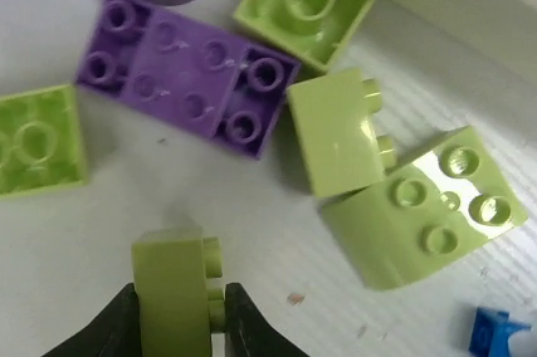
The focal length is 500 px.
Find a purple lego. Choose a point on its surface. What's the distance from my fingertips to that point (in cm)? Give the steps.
Where the fingertips would meet: at (186, 294), depth ≈ 14.9 cm
Purple lego: at (216, 84), depth ≈ 15.0 cm
Ahead = object depth - fingertip depth = 15.0 - 14.9 = 0.1 cm
Right of the fingertips ≈ 0.9 cm
Down from the fingertips ≈ -6.3 cm
Distance = √(ahead² + right² + down²) = √(0.1² + 0.9² + (-6.3)²) = 6.4 cm
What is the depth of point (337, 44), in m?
0.139
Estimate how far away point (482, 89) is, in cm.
15.6
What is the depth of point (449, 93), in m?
0.157
